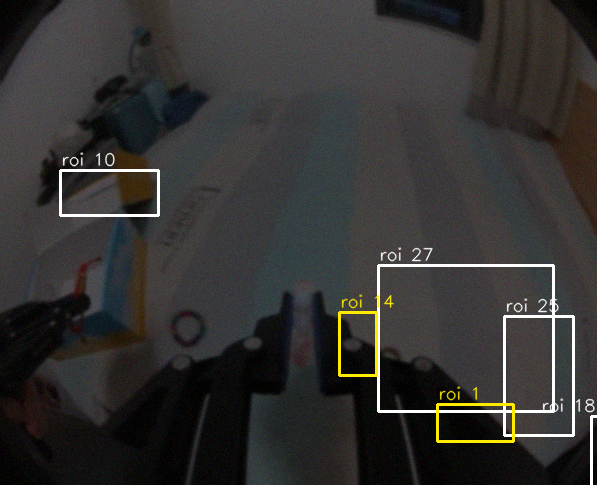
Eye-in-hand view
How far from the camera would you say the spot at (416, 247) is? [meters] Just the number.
0.407
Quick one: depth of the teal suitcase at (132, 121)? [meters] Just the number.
0.705
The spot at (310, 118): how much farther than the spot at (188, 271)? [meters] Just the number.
0.378
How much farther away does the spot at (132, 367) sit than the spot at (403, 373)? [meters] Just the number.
0.202
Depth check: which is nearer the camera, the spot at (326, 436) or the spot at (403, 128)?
spot at (326, 436)
